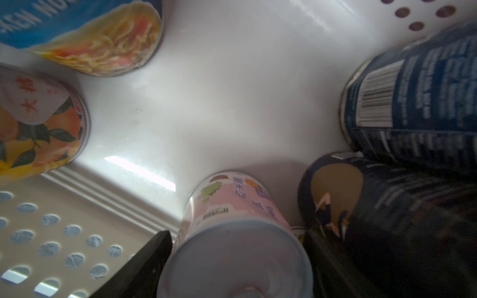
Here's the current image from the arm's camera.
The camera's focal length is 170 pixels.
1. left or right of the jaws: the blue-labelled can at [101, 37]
The answer is left.
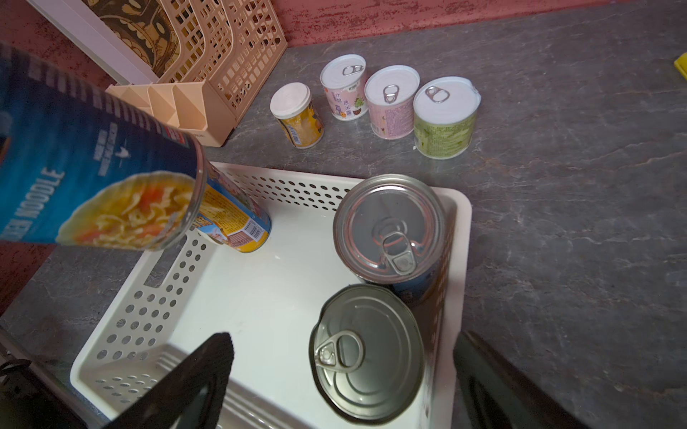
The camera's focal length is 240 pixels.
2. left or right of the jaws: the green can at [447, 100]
The answer is right.
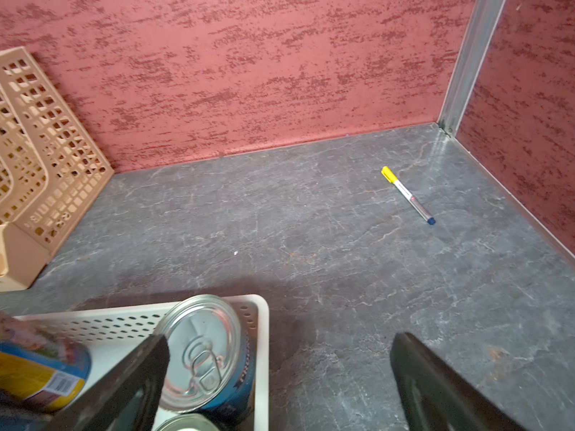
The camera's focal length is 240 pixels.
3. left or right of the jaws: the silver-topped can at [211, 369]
The answer is left.
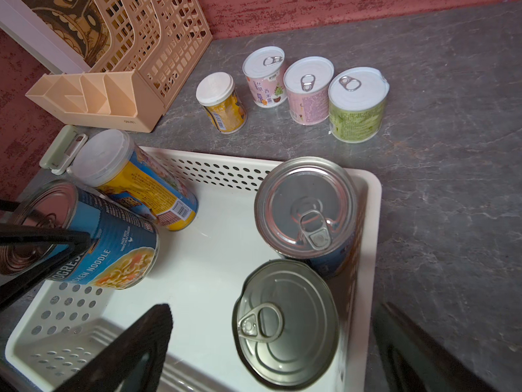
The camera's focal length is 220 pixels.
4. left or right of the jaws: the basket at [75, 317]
The answer is left.
